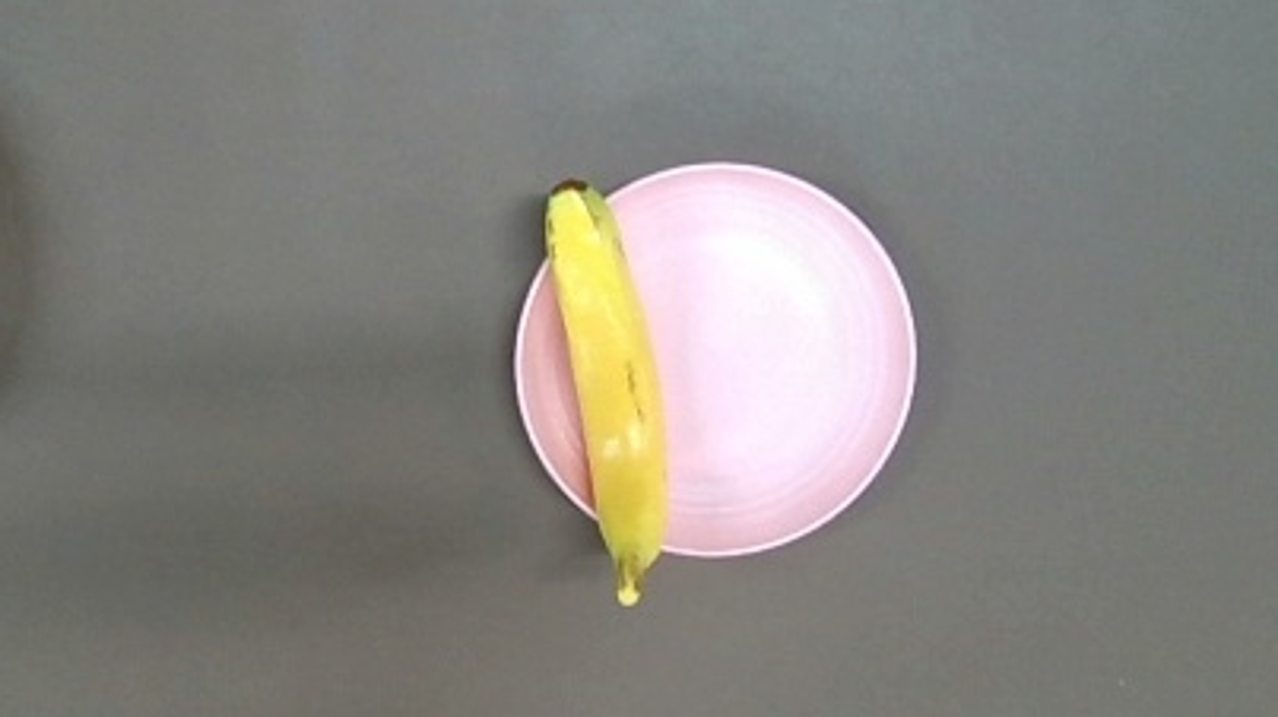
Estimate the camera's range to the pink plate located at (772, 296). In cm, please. 61
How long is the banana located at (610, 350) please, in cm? 18
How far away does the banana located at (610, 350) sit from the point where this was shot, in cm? 57
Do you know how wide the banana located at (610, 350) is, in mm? 39
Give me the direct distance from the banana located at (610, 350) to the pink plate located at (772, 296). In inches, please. 4
